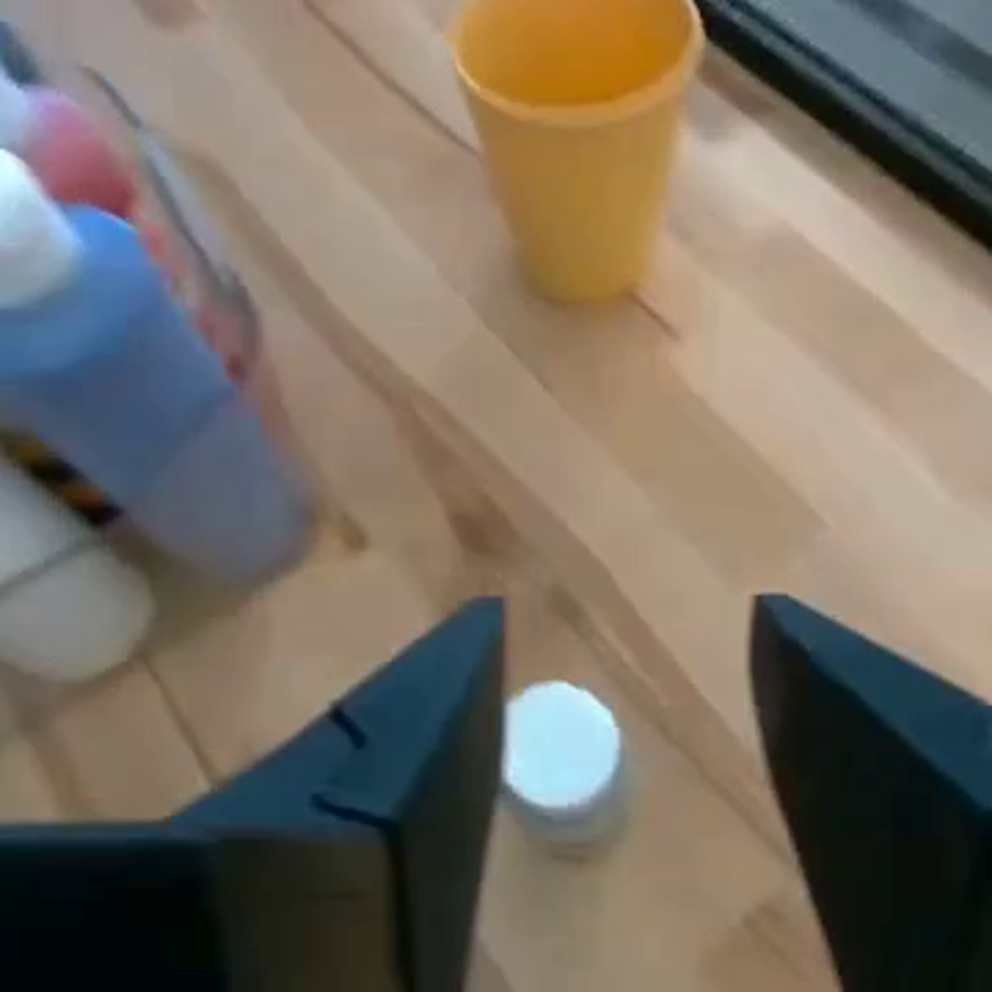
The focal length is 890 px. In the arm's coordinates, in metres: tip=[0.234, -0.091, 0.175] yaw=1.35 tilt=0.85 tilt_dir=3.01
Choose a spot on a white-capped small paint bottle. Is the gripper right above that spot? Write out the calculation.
White-capped small paint bottle: at (566, 759)
Going straight down, the gripper lands at: (657, 836)
Error right in the picture ~ -0.018 m
Error up in the picture ~ 0.004 m
Picture right, in the arm's axes = (cos(yaw), sin(yaw)) = (cos(1.35), sin(1.35)) = (0.219, 0.976)
Picture up, in the arm's axes = (-sin(yaw), cos(yaw)) = (-0.976, 0.219)
Move = error right * picture right + error up * picture up = -0.018 * (0.219, 0.976) + 0.004 * (-0.976, 0.219) = (-0.008, -0.017) m
Goal = tip + move = (0.234, -0.091) + (-0.008, -0.017) = (0.226, -0.108) m
Length of the move = sqrt((-0.008)**2 + (-0.017)**2) = 0.019 m
Lined up (within 0.02 m)? 0.019 < 0.02, so yes
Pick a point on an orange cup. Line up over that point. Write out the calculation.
Orange cup: at (574, 136)
Going straight down, the gripper lands at: (657, 836)
Error right in the picture ~ -0.016 m
Error up in the picture ~ 0.191 m
Picture right, in the arm's axes = (cos(yaw), sin(yaw)) = (cos(1.35), sin(1.35)) = (0.219, 0.976)
Picture up, in the arm's axes = (-sin(yaw), cos(yaw)) = (-0.976, 0.219)
Move = error right * picture right + error up * picture up = -0.016 * (0.219, 0.976) + 0.191 * (-0.976, 0.219) = (-0.190, 0.026) m
Goal = tip + move = (0.234, -0.091) + (-0.190, 0.026) = (0.044, -0.065) m
Length of the move = sqrt((-0.190)**2 + 0.026**2) = 0.192 m
Lined up before moving (within 0.02 m)? 0.192 >= 0.02, so no
